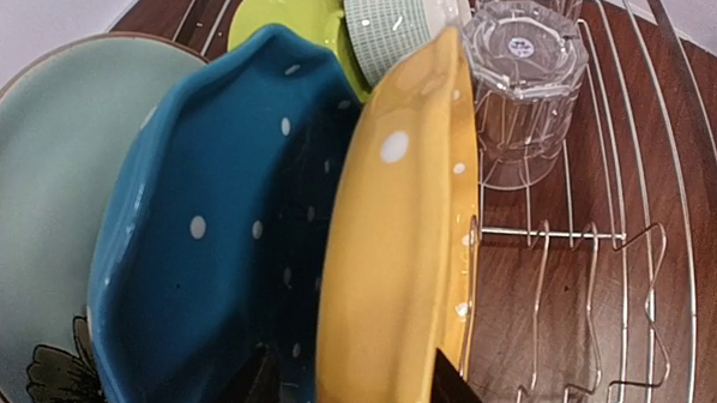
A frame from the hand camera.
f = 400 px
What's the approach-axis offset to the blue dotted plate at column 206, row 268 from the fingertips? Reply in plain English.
26 millimetres or so.

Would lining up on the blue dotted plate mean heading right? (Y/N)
N

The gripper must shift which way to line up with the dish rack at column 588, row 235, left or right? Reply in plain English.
Right.

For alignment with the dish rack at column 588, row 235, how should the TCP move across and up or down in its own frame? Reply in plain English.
Move 168 millimetres to the right and 63 millimetres down.

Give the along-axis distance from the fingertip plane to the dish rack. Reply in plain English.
Roughly 138 millimetres.

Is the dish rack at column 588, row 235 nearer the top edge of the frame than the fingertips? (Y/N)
Y.

